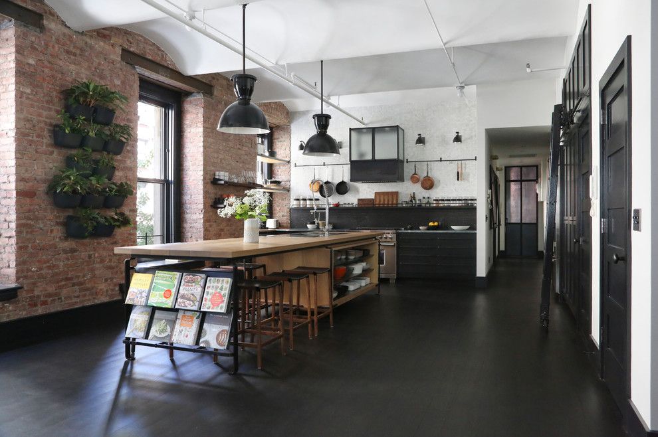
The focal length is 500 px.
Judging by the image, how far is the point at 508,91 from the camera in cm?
810

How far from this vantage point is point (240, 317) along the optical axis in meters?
5.19

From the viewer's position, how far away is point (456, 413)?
2902mm

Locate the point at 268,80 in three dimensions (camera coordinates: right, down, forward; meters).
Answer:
(-0.97, -2.19, 7.90)

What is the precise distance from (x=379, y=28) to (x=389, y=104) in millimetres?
4335

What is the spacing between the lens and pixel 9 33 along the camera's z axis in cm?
461

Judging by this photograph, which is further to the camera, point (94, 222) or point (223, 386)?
point (94, 222)

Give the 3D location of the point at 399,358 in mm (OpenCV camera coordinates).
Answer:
(576, 1138, 4039)

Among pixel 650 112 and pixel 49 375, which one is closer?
pixel 650 112

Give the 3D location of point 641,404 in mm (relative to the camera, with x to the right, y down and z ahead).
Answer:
(1546, 921, 2455)

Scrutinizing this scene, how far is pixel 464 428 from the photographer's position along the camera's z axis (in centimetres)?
269

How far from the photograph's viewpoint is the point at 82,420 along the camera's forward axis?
2.79 meters

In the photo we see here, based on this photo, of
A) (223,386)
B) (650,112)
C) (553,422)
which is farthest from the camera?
(223,386)

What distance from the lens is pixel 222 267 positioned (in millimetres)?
5375

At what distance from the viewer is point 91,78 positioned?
5.44 m

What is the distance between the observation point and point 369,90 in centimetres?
820

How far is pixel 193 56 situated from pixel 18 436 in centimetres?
521

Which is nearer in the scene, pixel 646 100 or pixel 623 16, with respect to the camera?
pixel 646 100

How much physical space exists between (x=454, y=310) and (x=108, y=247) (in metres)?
4.15

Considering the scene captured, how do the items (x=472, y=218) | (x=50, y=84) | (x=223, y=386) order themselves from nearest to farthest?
(x=223, y=386) < (x=50, y=84) < (x=472, y=218)

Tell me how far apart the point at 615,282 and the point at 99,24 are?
5.20 metres

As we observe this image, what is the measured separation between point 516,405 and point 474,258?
18.9 feet

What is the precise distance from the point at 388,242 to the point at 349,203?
1576 mm
